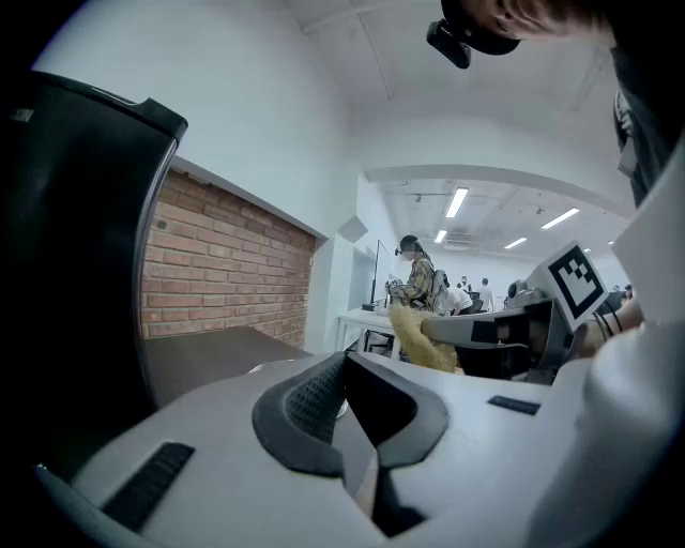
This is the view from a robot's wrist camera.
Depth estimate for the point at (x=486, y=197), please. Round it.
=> 8 feet.
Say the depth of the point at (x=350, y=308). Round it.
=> 6 feet.
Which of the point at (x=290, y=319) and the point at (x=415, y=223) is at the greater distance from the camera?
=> The point at (x=415, y=223).
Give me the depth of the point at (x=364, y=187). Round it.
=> 5 feet.
